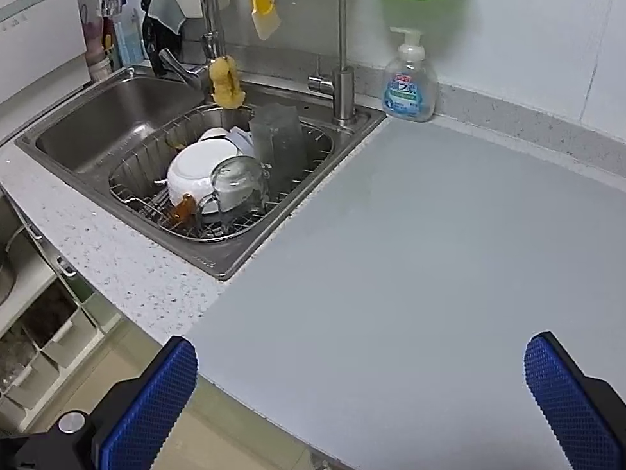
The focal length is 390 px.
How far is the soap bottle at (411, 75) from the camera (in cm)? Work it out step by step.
Real span ≈ 8.1 cm
Edge pixels: (384, 73), (435, 77)
Apparent span = √((435 − 384)² + (77 − 73)²) = 51 px
Depth = focal length × real span ÷ apparent span = 390 × 8.1 ÷ 51 = 61.9 cm
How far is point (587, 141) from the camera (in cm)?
53.2
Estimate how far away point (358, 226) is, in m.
0.453
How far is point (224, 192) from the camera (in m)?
0.514
